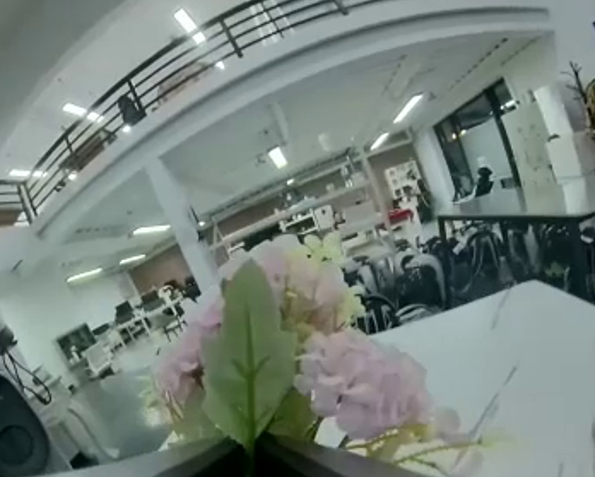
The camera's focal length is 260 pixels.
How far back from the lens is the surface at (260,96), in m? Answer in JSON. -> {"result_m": 2.623}
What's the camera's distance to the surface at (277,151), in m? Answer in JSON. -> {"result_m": 4.192}
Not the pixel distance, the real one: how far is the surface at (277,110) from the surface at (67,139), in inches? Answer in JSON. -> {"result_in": 117.1}
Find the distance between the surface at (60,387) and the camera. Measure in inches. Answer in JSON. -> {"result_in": 40.9}
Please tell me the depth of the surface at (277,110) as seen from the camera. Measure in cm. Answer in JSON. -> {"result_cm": 314.6}
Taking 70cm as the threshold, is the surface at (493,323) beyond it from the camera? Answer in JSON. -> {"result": false}
